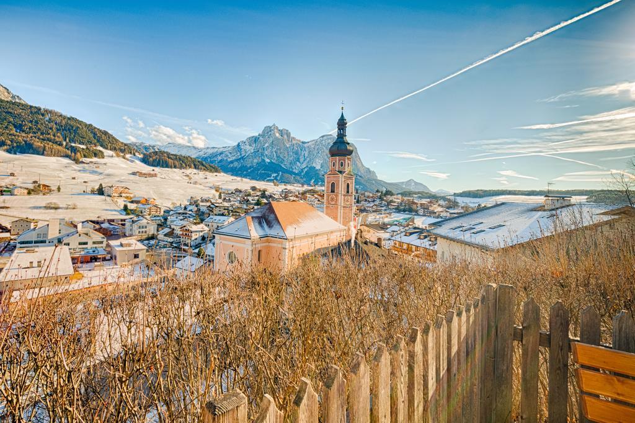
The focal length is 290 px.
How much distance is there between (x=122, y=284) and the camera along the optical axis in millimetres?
5734

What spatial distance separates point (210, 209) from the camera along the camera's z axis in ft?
115

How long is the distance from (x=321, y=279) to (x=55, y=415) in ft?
14.1

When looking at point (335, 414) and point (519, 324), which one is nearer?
point (335, 414)

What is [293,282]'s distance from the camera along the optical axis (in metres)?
6.76

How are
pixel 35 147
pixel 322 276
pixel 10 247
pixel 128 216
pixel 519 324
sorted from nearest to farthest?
pixel 519 324, pixel 322 276, pixel 10 247, pixel 128 216, pixel 35 147

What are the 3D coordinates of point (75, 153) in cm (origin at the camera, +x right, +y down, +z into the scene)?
(-3459, -828, 4084)

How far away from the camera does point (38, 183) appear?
2892 cm

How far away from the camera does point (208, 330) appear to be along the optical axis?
4.02 m

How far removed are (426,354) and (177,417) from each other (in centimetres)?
260

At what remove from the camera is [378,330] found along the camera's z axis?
5.19m

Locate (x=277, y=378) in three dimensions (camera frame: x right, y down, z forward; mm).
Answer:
(-583, 2434, 4164)

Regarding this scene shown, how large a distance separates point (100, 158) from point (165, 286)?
173 ft

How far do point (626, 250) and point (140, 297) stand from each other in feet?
27.8

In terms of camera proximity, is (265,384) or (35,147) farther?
(35,147)

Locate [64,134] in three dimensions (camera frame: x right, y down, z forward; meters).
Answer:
(-37.31, -11.31, 42.22)

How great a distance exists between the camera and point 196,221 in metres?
30.4

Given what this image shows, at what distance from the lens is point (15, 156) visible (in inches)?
1341

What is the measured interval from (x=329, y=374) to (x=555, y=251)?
7592mm

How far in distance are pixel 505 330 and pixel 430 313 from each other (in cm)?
323

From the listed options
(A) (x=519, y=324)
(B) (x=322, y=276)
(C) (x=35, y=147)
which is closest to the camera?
(A) (x=519, y=324)

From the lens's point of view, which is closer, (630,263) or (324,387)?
(324,387)

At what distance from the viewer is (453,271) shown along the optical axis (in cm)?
764
